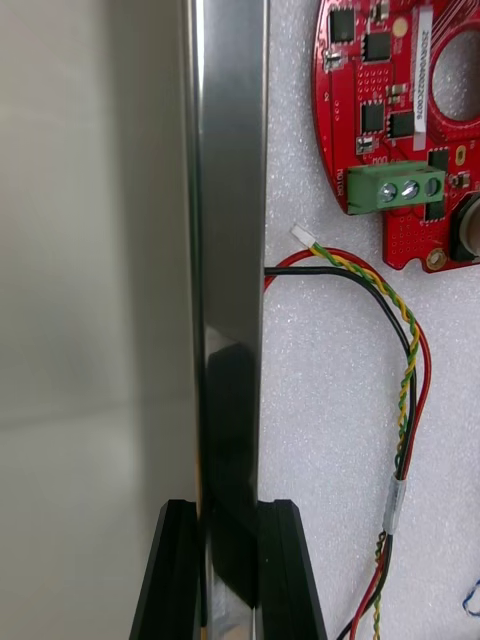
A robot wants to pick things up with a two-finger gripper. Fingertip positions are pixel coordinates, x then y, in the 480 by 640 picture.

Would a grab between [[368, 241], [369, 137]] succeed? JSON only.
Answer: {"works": true}

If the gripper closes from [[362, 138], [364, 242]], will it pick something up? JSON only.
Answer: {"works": true}

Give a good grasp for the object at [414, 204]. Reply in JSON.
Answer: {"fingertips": [[368, 258], [374, 116]]}

